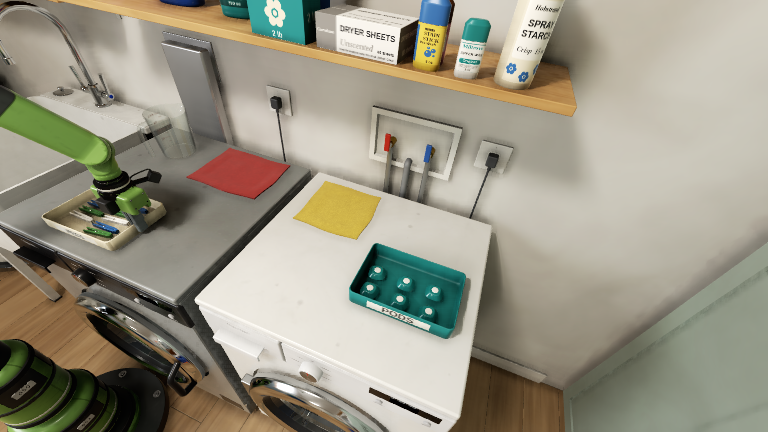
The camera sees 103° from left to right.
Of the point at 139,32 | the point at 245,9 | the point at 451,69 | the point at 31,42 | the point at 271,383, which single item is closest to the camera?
the point at 451,69

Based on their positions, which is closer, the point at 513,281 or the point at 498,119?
the point at 498,119

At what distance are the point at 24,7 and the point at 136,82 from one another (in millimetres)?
312

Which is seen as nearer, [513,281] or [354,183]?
[354,183]

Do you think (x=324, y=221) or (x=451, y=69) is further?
(x=324, y=221)

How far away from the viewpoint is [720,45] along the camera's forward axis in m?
0.570

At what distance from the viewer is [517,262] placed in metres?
1.058

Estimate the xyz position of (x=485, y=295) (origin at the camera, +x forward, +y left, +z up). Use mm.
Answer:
(1219, -399, -312)

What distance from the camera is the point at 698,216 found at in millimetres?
763

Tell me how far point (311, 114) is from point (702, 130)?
0.973 meters

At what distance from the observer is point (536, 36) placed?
1.562ft

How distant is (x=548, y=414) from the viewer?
1.352 metres

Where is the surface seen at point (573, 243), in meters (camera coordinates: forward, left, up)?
(0.935, -0.571, -0.083)

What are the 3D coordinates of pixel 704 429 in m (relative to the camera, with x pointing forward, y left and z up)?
(0.699, -0.722, -0.481)

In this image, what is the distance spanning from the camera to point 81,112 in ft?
4.024

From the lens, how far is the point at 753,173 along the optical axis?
670 millimetres

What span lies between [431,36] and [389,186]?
568mm

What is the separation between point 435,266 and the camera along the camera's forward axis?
76.5 centimetres

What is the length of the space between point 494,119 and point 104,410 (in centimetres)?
152.6

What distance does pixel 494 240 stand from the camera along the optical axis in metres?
1.035

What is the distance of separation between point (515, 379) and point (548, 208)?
97.1 cm

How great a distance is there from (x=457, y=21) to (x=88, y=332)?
195.2cm

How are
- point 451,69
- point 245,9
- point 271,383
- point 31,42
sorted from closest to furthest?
point 451,69
point 245,9
point 271,383
point 31,42
